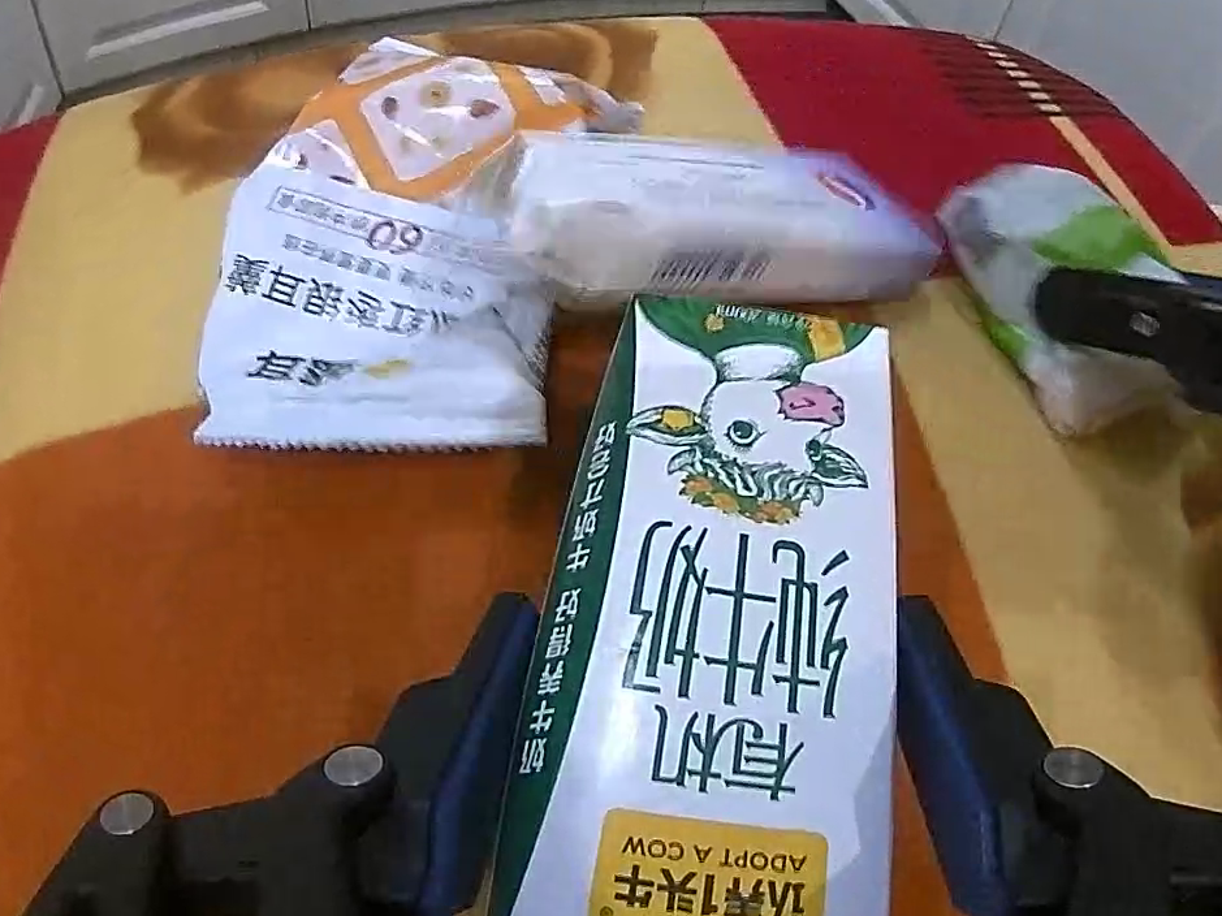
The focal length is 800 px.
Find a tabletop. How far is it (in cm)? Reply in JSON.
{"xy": [73, 564], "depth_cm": 13.4}
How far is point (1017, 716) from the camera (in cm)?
8.5
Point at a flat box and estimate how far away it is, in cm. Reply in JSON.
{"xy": [711, 219], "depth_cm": 15.1}
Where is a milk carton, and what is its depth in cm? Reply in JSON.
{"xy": [724, 668], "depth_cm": 9.7}
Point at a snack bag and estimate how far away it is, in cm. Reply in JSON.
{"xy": [385, 277], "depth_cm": 16.5}
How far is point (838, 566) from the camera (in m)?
0.11
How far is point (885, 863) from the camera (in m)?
0.08
